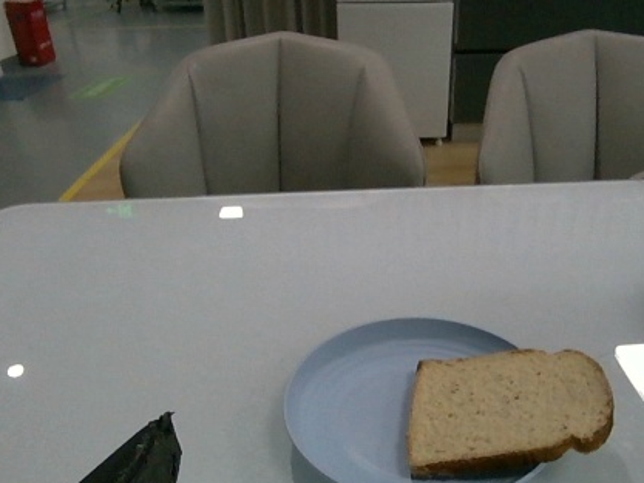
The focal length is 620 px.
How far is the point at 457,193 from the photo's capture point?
0.862m

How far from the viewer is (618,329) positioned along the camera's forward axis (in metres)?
0.545

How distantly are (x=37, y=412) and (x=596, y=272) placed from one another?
550 mm

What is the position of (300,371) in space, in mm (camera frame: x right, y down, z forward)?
(-17, 102, 481)

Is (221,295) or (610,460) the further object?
(221,295)

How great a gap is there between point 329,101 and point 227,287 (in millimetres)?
455

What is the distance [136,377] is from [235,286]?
16.2 cm

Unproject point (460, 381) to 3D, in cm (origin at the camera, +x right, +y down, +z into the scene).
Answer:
(10.4, 10.5, 45.1)

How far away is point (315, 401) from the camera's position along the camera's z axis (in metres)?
0.474

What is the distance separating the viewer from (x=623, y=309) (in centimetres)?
57.4

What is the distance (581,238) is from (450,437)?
408mm

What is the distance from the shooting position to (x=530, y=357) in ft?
1.483

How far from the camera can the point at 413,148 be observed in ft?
3.158

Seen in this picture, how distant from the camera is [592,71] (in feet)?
3.415

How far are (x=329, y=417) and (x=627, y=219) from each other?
1.674ft

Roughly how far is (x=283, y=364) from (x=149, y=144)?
0.566 meters

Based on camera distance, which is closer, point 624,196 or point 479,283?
point 479,283

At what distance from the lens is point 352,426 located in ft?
1.475

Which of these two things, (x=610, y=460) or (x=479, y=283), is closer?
(x=610, y=460)

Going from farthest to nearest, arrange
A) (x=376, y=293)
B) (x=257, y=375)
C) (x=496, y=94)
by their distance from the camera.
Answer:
(x=496, y=94)
(x=376, y=293)
(x=257, y=375)

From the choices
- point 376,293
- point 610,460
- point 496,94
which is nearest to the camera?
point 610,460

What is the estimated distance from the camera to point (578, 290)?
61.2 centimetres

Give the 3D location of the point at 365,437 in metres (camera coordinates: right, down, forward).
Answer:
(0.031, 0.142, 0.438)
